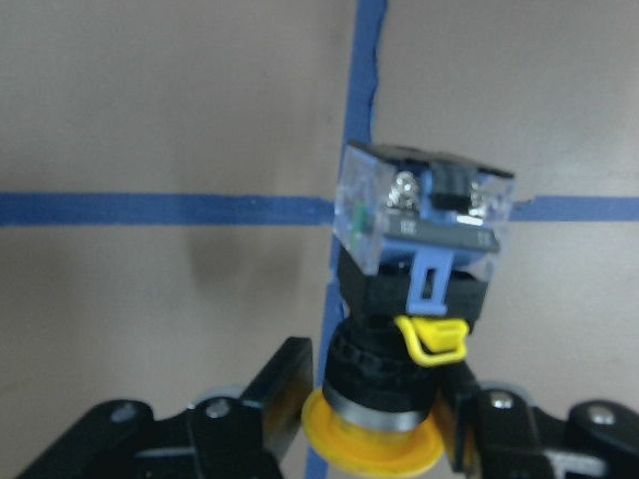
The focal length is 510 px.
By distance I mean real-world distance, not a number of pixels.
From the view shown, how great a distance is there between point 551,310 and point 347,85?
12.6 centimetres

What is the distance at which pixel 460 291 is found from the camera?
108 mm

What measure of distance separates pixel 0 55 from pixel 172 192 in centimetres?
5.4

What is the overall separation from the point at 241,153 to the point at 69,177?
0.05m

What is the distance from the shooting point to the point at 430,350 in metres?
0.11

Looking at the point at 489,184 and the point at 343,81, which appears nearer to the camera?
the point at 489,184

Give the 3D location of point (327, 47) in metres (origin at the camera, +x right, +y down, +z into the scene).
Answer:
(0.002, -0.056, 0.148)

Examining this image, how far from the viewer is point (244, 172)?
6.10 inches

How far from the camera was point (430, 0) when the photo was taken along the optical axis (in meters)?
0.15

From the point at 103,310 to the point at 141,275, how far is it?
17mm

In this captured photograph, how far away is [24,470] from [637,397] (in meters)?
0.26

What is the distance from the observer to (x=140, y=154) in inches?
5.77

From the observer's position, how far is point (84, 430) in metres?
0.10

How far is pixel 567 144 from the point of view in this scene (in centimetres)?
17.9

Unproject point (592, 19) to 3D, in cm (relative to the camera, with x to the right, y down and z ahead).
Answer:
(8.9, -7.2, 16.4)

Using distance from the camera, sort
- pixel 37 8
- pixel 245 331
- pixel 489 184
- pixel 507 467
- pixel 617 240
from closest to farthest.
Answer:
pixel 507 467, pixel 489 184, pixel 37 8, pixel 245 331, pixel 617 240

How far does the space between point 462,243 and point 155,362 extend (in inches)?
4.57

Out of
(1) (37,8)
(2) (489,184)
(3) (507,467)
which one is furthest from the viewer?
(1) (37,8)

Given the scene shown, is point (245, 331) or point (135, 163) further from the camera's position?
point (245, 331)

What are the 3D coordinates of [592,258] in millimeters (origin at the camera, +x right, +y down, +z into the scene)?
(109, 7, 202)

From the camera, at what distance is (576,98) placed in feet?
0.57

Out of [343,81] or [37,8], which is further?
[343,81]

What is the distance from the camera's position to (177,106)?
14.4cm
